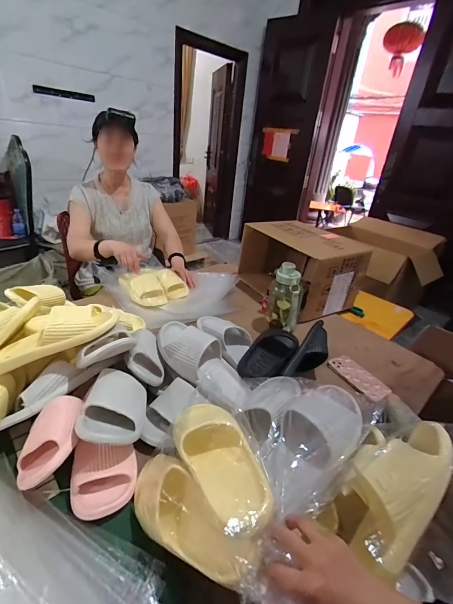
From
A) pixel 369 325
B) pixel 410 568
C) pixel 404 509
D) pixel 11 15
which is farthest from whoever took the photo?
pixel 11 15

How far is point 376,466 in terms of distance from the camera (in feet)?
1.360

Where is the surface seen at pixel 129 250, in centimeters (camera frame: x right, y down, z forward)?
(-33.5, -17.8, 104.7)

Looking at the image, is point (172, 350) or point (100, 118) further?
point (100, 118)

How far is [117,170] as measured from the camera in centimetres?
119.6

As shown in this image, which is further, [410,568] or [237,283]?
[237,283]

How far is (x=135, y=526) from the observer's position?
1.531ft

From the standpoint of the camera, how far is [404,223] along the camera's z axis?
6.489 ft

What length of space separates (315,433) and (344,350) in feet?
1.722

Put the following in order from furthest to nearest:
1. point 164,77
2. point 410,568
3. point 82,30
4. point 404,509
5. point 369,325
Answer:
point 164,77, point 82,30, point 369,325, point 410,568, point 404,509

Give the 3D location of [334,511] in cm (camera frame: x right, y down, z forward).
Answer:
(16.4, 31.7, 45.8)

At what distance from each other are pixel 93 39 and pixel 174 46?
1.730 ft

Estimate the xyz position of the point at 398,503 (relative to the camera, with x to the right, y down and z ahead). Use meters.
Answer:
(0.215, 0.252, 0.377)

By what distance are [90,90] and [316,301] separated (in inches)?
82.95

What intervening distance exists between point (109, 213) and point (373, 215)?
1.941 meters

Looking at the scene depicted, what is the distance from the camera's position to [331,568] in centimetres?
32.8

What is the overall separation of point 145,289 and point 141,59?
1928 mm

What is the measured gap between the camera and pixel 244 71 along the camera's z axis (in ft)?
7.784

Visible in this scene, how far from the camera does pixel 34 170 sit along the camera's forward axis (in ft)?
6.583

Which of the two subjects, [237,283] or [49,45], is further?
[49,45]

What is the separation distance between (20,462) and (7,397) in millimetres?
130

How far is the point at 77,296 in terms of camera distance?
1.322 m

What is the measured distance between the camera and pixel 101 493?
0.484 m
